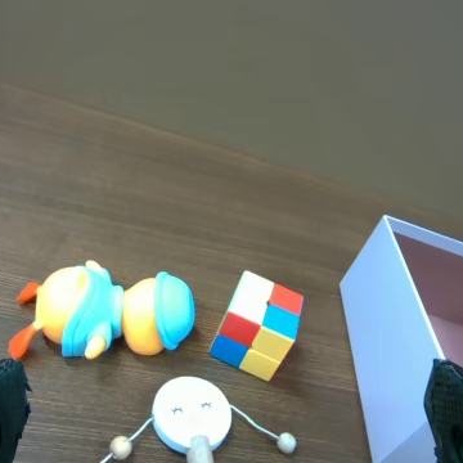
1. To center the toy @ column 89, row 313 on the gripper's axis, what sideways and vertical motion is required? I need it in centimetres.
left: 8.6 centimetres, down: 8.7 centimetres
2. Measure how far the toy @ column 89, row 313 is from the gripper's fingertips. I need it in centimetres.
~18.5 centimetres
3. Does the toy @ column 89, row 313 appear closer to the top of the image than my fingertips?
yes
